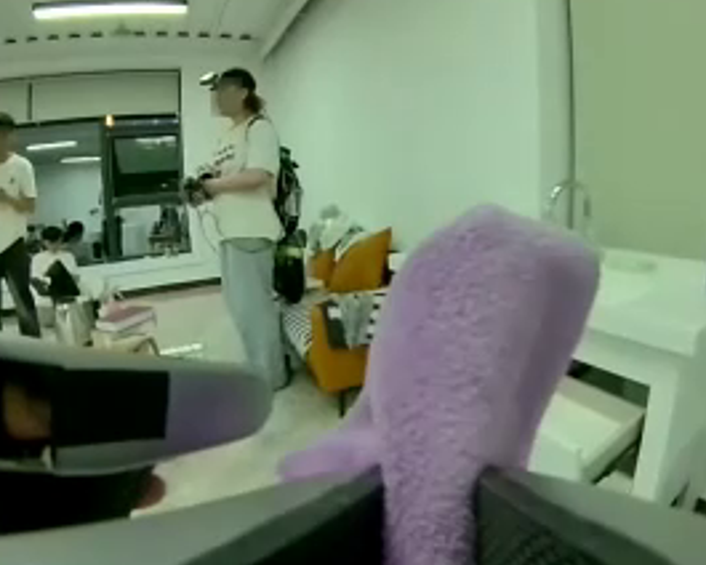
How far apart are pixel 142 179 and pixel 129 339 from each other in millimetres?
3342

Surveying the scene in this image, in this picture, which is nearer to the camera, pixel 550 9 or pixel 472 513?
pixel 472 513

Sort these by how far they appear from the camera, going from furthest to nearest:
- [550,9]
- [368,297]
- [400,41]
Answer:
[400,41], [368,297], [550,9]

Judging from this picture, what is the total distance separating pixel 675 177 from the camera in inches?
38.39

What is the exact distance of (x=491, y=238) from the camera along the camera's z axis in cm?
10.8

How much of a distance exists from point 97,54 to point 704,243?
538.4 centimetres

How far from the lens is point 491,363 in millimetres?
100

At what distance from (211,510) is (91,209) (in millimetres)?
5181

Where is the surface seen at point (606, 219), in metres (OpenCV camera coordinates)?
(0.894, -0.222, 1.238)

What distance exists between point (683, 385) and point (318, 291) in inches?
80.48

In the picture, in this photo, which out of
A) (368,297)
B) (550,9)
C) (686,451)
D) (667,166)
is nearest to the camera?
(686,451)

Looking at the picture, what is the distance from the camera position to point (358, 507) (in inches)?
3.40

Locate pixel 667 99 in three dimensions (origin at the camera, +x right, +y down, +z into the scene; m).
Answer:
(0.965, -0.580, 0.945)

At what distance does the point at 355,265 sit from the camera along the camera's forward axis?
7.806 feet

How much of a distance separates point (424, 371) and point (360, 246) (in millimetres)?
2285

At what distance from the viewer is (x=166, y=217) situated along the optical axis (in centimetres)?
454.3

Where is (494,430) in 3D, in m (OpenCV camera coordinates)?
(0.036, 0.039, 0.097)

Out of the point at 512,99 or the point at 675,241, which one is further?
the point at 512,99

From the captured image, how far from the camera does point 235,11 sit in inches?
140.67

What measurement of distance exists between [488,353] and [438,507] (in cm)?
4.1

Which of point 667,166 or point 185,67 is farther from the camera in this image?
point 185,67

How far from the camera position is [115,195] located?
170.78 inches

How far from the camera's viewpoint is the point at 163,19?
360.0 cm
